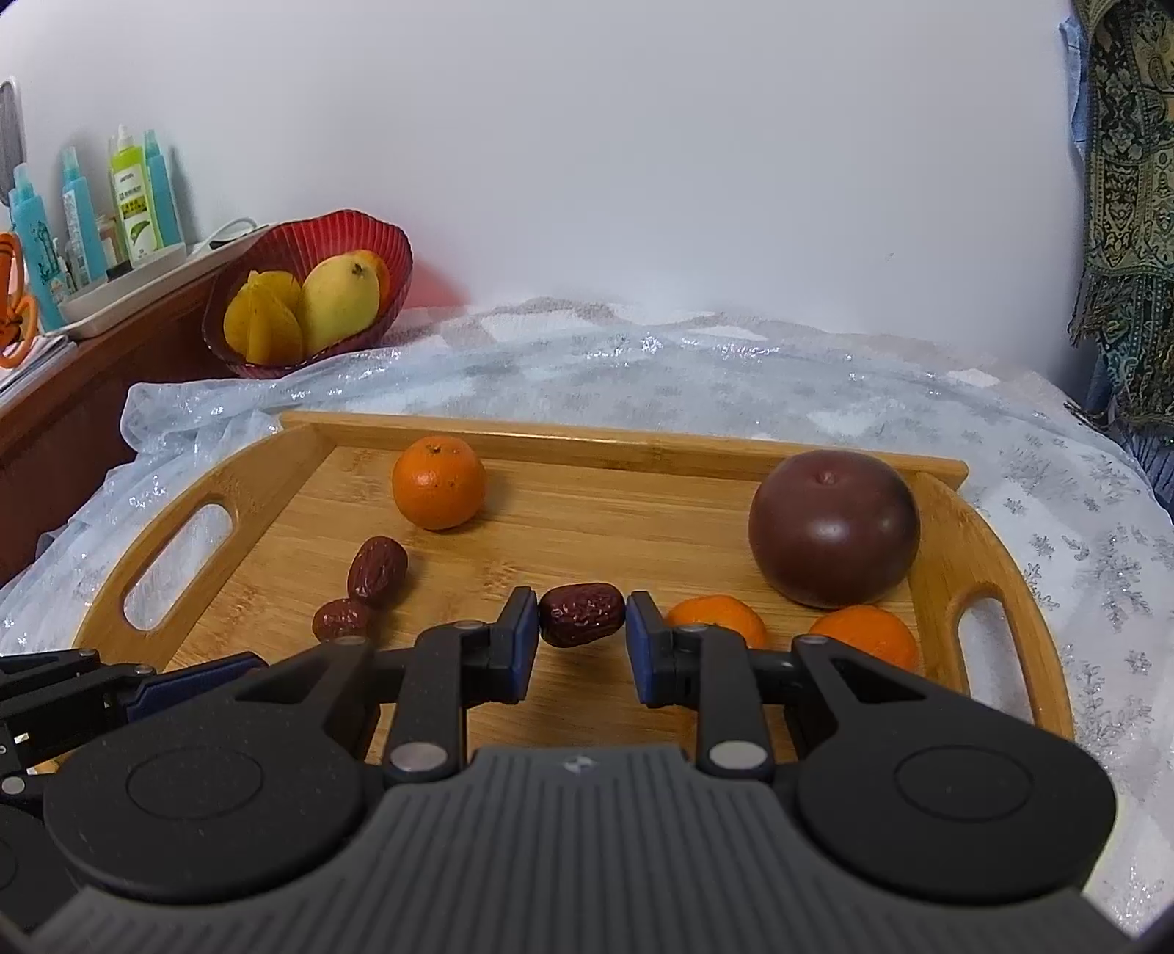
(1) Pulling the dark purple fruit seen at <832, 538> to centre it in the picture: is the trailing edge its left or right side?
Solution: right
(2) With the gripper at the image centre, which of its sides is less likely to bump the dark purple fruit seen at <832, 538>, right or left?
Solution: left
